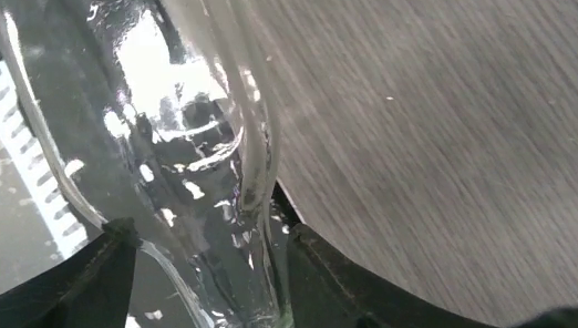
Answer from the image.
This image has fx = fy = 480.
Can you tell how far the surface at x=295, y=221 is from the camera?
A: 21.5 cm B: 35.8 cm C: 59.8 cm D: 99.7 cm

A

Compute the depth of the surface at x=37, y=263 in camera coordinates.
A: 25.9 cm B: 16.3 cm

A

closer to camera: the surface at x=143, y=275 or the surface at x=461, y=151?
A: the surface at x=461, y=151 B: the surface at x=143, y=275

A

Range to the surface at x=380, y=289?
A: 25.4 cm B: 9.5 cm C: 5.8 cm D: 15.5 cm

B

From the surface at x=577, y=106, how far is the surface at x=37, y=263?
A: 46.8 cm B: 82.0 cm C: 15.3 cm D: 26.8 cm

D

